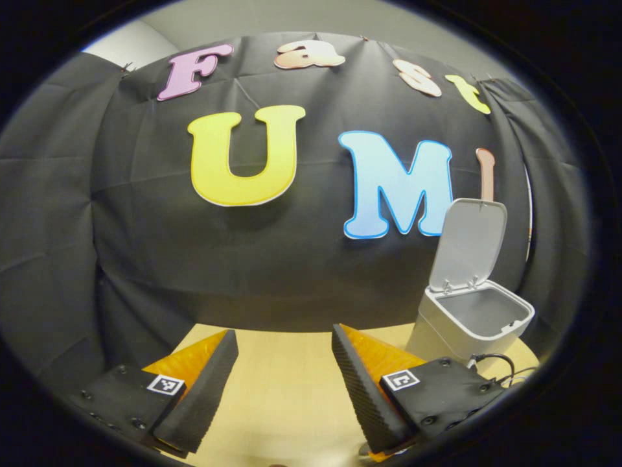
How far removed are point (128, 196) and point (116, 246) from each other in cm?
20.5

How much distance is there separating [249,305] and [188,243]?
0.280m

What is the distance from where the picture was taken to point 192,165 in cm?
47.7

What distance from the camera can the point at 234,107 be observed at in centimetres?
47.4

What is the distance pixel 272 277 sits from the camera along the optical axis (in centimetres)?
56.2

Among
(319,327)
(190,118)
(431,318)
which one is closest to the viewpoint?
(431,318)

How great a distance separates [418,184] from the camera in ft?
1.764

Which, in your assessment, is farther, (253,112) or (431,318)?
(253,112)

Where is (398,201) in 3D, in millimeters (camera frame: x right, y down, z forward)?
(248, -102, 540)

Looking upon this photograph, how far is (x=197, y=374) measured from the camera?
64mm

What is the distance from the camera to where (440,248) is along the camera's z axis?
333 millimetres

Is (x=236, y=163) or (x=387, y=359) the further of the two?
(x=236, y=163)

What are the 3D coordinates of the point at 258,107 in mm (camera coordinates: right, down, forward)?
(-136, -414, 484)

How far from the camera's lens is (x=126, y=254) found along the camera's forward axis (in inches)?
19.27

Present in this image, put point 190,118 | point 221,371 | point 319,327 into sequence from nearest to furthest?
1. point 221,371
2. point 190,118
3. point 319,327

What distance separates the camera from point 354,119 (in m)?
0.503

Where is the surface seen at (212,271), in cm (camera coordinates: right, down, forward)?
(-28.1, 12.5, 54.1)

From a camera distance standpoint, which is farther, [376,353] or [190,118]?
[190,118]

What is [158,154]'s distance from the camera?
46.0 cm

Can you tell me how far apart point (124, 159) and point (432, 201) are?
996 millimetres

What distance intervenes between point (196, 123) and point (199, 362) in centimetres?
64.6

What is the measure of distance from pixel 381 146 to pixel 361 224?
0.839 feet

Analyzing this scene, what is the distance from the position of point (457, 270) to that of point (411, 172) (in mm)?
336
